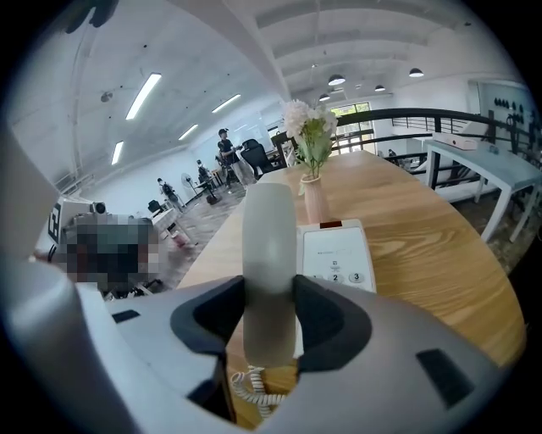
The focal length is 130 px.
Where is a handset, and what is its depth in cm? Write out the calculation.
Location: (269, 247)
Opposite edges: (243, 275), (295, 275)
Size in the image = 295 - 243 = 52 px
True size: about 4.1 cm
Depth = focal length * true size / size in the image = 130 * 4.1 / 52 = 10.2 cm
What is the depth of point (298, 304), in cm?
8.6
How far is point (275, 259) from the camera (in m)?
0.09
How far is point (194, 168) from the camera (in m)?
5.29
